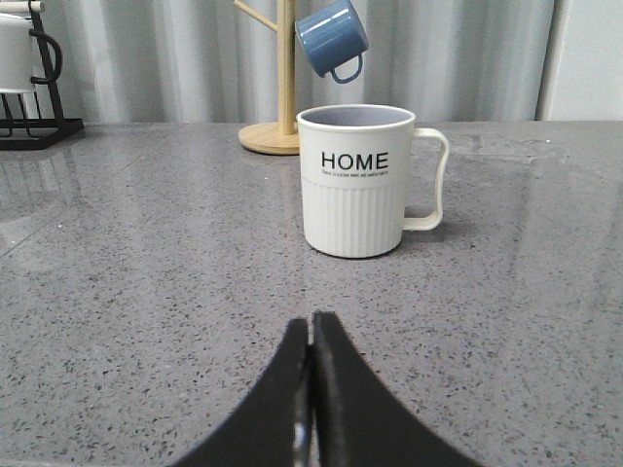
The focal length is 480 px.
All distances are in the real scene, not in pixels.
dist the point at (x=19, y=83) to the point at (x=66, y=60) = 191 mm
range to the point at (x=66, y=60) = 761 mm
farther object (the point at (x=39, y=240) | the point at (x=499, y=392)) = the point at (x=39, y=240)
the point at (x=371, y=29) → the point at (x=39, y=240) length = 554 mm
the point at (x=371, y=29) or the point at (x=248, y=438) farther away = the point at (x=371, y=29)
